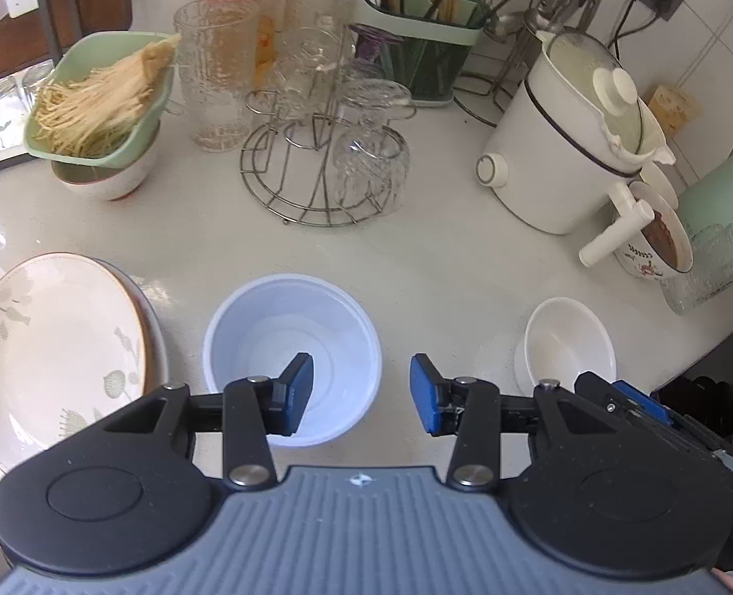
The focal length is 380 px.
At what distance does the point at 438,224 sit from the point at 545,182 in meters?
0.129

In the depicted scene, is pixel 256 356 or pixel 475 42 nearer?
pixel 256 356

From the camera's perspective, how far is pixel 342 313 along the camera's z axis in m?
0.279

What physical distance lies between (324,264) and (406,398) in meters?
0.139

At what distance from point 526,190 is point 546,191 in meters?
0.026

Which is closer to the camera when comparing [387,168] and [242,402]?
[242,402]

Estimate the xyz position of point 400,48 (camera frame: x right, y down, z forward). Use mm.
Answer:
(42, -295, 382)

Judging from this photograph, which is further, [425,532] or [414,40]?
[414,40]

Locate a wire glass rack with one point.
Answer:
(323, 158)

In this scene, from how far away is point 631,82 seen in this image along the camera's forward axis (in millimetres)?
282

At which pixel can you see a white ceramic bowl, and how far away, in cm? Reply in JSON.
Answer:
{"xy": [566, 343], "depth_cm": 36.1}

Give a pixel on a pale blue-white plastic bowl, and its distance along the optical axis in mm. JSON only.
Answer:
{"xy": [291, 330], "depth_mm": 306}

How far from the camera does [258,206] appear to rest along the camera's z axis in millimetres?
353

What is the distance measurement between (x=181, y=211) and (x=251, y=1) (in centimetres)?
23.4

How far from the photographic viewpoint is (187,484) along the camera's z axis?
0.179ft

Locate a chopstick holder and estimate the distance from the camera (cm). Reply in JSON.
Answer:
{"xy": [424, 41], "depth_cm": 37.4}

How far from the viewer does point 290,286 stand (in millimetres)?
270

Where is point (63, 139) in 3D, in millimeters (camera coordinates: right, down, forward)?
(-264, -132, 229)

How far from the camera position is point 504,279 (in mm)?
384

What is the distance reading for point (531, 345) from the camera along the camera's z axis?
35.7cm

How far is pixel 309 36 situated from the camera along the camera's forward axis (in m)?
0.301
